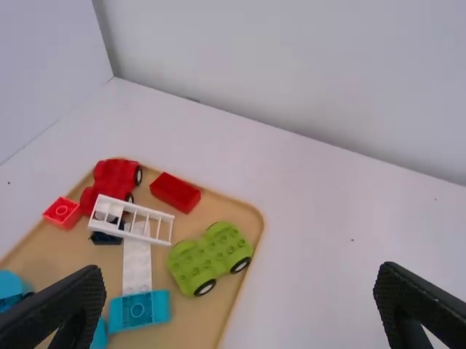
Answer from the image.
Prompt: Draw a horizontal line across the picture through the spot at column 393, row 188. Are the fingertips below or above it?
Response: The fingertips appear below the spot at column 393, row 188 in the picture.

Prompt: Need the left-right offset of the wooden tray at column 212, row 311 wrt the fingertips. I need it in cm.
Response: 3.1 centimetres left, approximately.

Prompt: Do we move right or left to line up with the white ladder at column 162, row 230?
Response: Left, I think.

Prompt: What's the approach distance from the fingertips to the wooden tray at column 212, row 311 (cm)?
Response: 14.7 centimetres forward.

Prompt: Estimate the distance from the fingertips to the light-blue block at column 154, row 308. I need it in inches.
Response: 9.4 inches in a straight line.

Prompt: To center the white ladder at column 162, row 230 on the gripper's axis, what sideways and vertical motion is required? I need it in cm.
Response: Shift 10.1 centimetres left and 15.1 centimetres down.

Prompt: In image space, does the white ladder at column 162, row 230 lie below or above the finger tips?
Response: The white ladder at column 162, row 230 appears above the finger tips in the 2D image.

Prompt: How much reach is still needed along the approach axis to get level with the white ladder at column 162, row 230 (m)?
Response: I'd say 0.230 metres.

